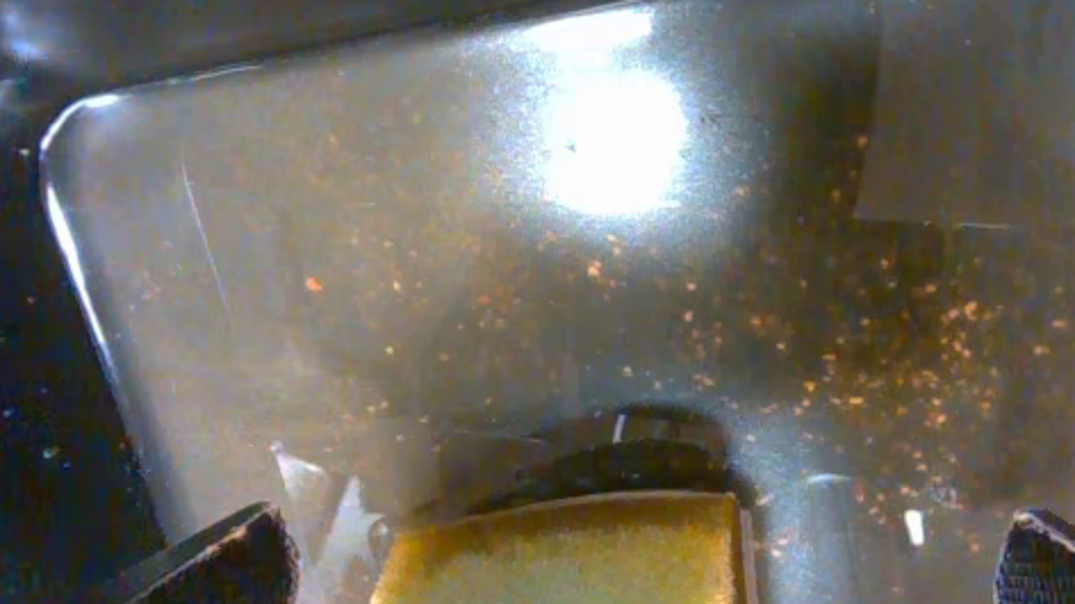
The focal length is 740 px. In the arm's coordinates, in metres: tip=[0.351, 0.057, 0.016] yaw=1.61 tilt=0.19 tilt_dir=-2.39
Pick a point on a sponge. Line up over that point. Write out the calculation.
Sponge: at (559, 596)
Going straight down, the gripper lands at: (654, 482)
Offset right in the image ≈ -0.010 m
Offset up in the image ≈ -0.010 m
Image right, in the arm's axes = (cos(yaw), sin(yaw)) = (cos(1.61), sin(1.61)) = (-0.039, 0.999)
Image up, in the arm's axes = (-sin(yaw), cos(yaw)) = (-0.999, -0.039)
Move = offset right * image right + offset up * image up = -0.010 * (-0.039, 0.999) + (-0.010) * (-0.999, -0.039) = (0.010, -0.010) m
Target = tip + move = (0.351, 0.057) + (0.010, -0.010) = (0.361, 0.047) m
Distance to move = sqrt(0.010^2 + (-0.010)^2) = 0.014 m
Lined up before moving (within 0.02 m)? 0.014 < 0.02, so yes
